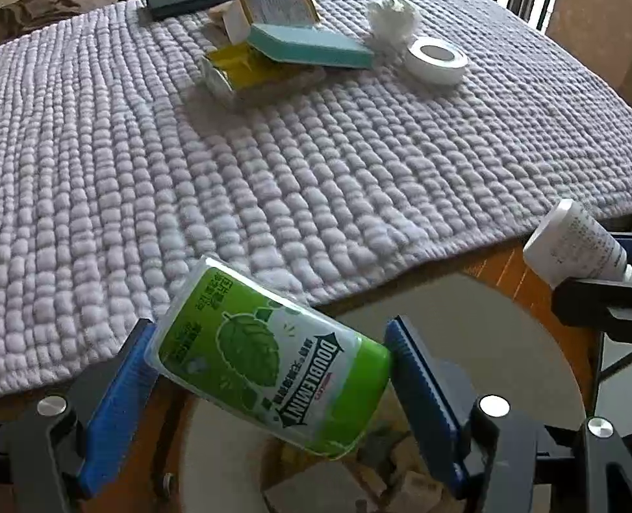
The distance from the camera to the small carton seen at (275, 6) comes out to 25.2 cm.
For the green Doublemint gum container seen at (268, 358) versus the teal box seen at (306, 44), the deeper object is the teal box.
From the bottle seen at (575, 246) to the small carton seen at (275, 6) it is 25.3 cm.
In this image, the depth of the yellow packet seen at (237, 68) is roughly 23.8 cm.
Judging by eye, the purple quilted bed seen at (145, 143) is 21.9 cm from the camera.
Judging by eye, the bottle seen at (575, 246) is 12.1 cm from the camera.
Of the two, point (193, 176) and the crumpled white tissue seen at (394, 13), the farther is the crumpled white tissue seen at (394, 13).
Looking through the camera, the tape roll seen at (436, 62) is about 26.2 cm away.
